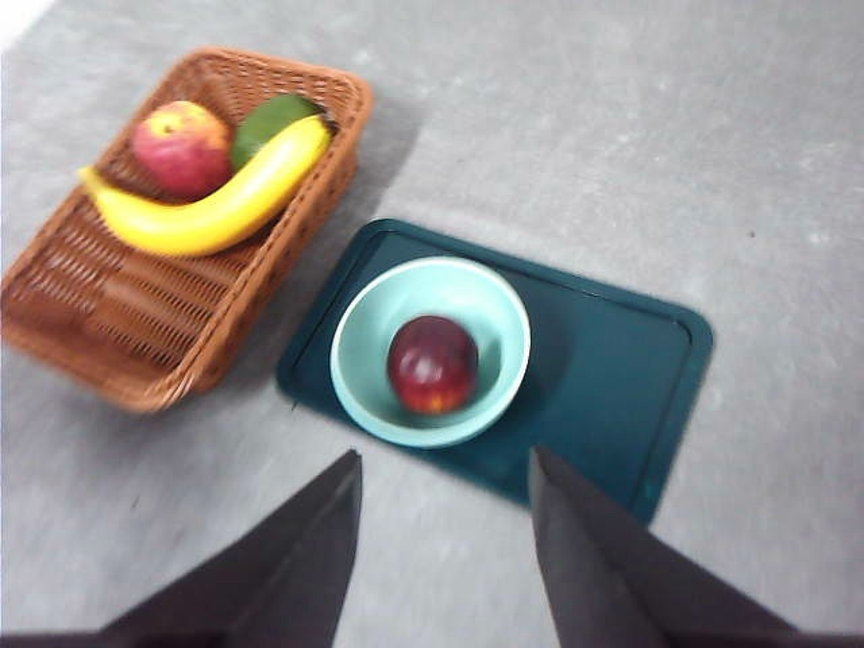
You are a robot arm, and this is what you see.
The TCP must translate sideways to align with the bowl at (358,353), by five centimetres left.
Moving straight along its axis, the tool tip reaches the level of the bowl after twenty-five centimetres.
